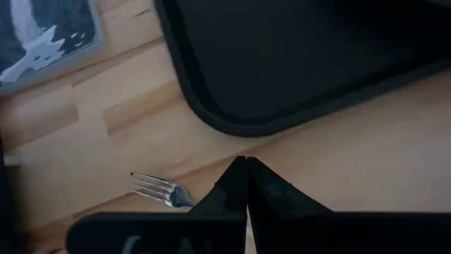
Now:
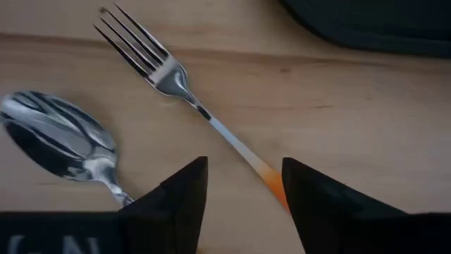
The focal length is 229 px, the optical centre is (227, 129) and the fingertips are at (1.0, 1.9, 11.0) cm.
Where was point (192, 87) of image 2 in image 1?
[192, 196]
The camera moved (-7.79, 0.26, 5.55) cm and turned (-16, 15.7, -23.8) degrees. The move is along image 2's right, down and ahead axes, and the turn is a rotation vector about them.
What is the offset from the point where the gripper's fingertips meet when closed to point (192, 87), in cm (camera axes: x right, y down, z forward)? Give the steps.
Same point in image 1: (192, 196)
Lens distortion: small
Corrected for the turn = (192, 196) rotated by (16, -15.7, 23.8) degrees = (114, 100)
Parallax in x = 114 − 192 = -78 px
Pixels from centre = 114 − 227 = -113 px
Depth = (focal length × move right − pixels from centre × move ahead) ÷ parallax = (229 × (-7.79) − (-113) × 5.55) ÷ (-78) = (-1783.91 − (-627.15)) ÷ (-78) = -1156.76 ÷ (-78) = 14.8 cm
Right of the camera = (x − centre x) × depth ÷ focal length = (192 − 227) × 14.8 ÷ 229 = -2.3 cm
Down from the camera = (y − centre y) × depth ÷ focal length = (87 − 129) × 14.8 ÷ 229 = -2.7 cm
From the fingertips = (right, down, depth) − fingertips = (-2.3, -2.7, 14.8) − (1.0, 1.9, 11.0) = (-3.3, -4.6, 3.8) cm
Between the fingers? no
